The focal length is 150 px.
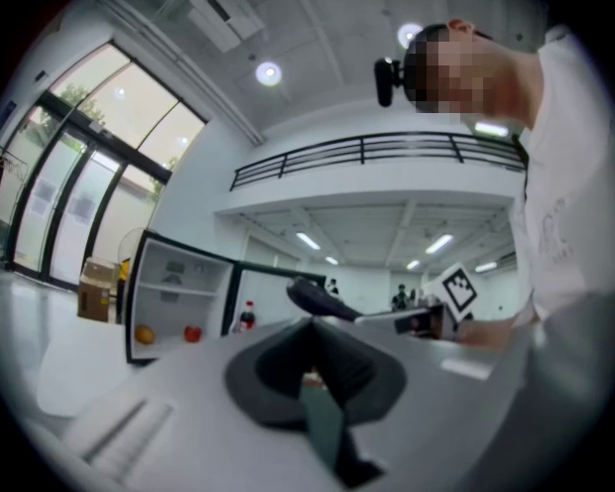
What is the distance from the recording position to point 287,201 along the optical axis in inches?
91.32

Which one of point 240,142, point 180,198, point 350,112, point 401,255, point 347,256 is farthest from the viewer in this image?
point 347,256

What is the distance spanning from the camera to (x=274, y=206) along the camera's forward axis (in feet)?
8.281

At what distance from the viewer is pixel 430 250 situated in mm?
2986

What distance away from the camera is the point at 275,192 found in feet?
7.921

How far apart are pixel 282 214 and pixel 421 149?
9.712 ft

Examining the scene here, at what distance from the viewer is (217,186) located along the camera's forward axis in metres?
3.106

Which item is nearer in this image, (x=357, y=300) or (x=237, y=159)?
(x=237, y=159)

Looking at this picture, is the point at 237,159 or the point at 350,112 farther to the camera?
the point at 237,159

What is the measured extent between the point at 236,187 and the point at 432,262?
21.781 feet

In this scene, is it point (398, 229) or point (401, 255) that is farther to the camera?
point (401, 255)

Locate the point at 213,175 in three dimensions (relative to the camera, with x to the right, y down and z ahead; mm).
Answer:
(-2201, -1659, 2976)

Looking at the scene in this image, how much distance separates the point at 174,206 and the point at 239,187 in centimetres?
152.1

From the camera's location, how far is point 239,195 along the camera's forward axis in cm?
288.4

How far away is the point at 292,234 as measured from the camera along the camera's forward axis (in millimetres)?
4347

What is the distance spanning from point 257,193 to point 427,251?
410.3 cm

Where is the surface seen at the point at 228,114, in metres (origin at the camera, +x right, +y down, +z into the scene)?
(-2.030, -3.364, 2.810)

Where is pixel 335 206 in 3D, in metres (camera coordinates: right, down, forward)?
(0.529, -0.735, 2.715)

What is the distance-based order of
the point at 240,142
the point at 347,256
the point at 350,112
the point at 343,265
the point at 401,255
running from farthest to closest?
the point at 343,265 → the point at 347,256 → the point at 401,255 → the point at 240,142 → the point at 350,112

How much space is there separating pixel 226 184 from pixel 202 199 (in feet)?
2.556

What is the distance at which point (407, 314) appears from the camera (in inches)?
6.50

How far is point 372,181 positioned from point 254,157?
3.280 meters

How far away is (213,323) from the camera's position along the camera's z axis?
23.73 inches
